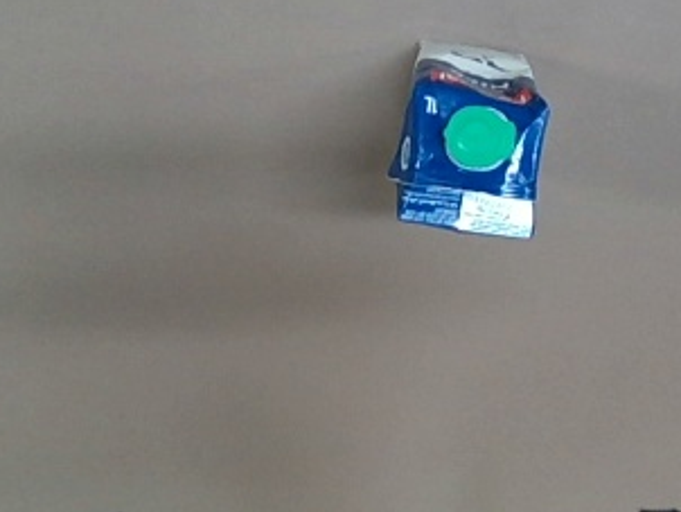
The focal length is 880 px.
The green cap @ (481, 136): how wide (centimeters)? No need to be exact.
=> 4 centimeters
